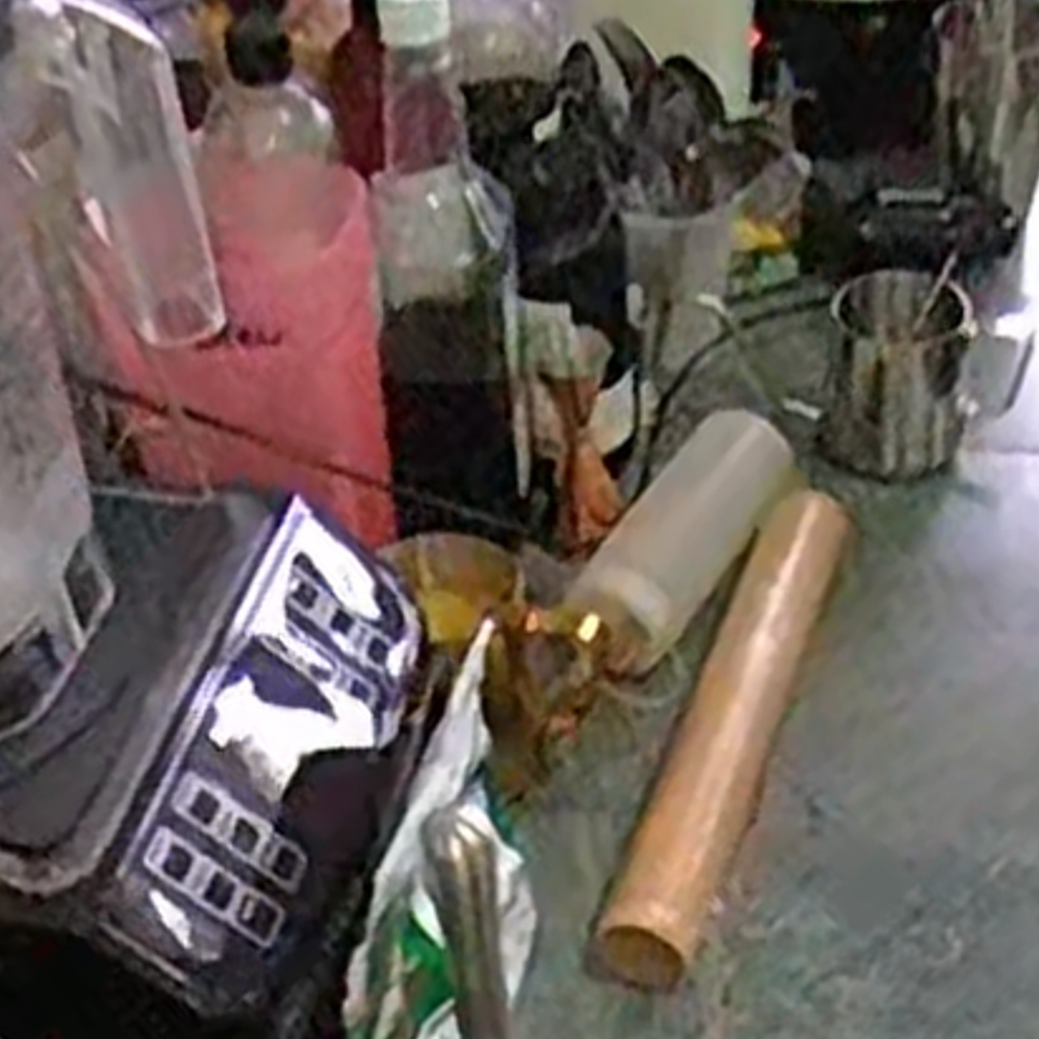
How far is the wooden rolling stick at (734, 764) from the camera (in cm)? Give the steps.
Opposite edges: (829, 495), (627, 987)
Actual size ≈ 25.0 cm
Size in the image = √((829 - 627)² + (987 - 495)²) = 532 px
Focal length ≈ 1850 px
Depth = focal length · actual size / size in the image = 1850 · 25.0 / 532 = 86.9 cm
